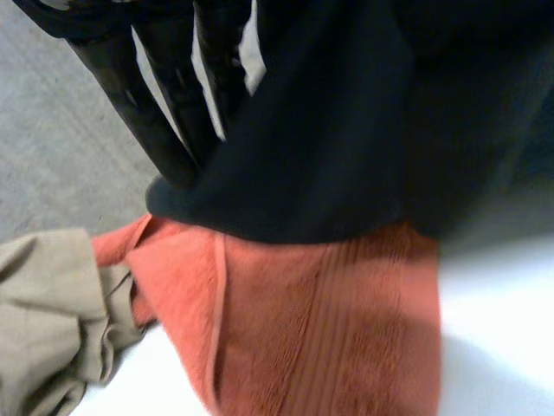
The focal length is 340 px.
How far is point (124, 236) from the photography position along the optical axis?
0.40m

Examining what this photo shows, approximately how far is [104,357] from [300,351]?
0.18 m

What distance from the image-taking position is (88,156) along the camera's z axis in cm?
50.7

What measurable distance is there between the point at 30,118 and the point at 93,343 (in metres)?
0.36

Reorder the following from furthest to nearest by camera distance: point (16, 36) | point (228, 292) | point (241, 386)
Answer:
point (16, 36) > point (228, 292) > point (241, 386)

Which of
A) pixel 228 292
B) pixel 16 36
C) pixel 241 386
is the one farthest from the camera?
pixel 16 36

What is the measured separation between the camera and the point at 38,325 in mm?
250

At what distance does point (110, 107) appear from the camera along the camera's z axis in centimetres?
52.3

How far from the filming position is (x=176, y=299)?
25.9 cm

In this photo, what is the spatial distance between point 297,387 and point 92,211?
0.46 meters

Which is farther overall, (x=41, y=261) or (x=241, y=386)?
(x=41, y=261)

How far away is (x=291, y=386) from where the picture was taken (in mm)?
161

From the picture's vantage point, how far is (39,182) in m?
0.47

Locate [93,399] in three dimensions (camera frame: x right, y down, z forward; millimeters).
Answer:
(-143, 147, 263)

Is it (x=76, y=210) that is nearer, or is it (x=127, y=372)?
(x=127, y=372)

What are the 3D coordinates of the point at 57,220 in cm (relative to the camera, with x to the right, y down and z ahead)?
(-31.7, 1.4, 48.6)

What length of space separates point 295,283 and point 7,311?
21.5cm

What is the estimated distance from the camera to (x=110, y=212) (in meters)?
0.53

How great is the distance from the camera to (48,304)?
0.26 m

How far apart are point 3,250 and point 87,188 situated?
262 mm

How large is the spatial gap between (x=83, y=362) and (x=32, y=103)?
0.38m

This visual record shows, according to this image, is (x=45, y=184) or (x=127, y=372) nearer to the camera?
(x=127, y=372)

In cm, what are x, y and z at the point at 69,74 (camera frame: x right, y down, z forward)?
(-30.3, -19.8, 49.0)
